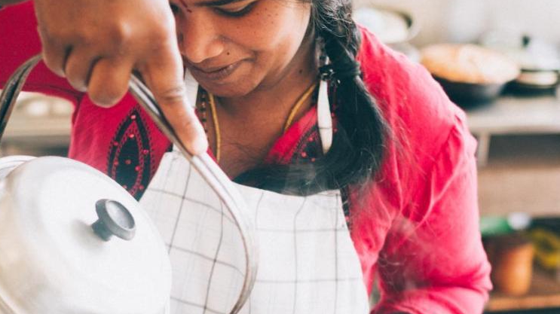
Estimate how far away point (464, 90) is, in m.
2.621
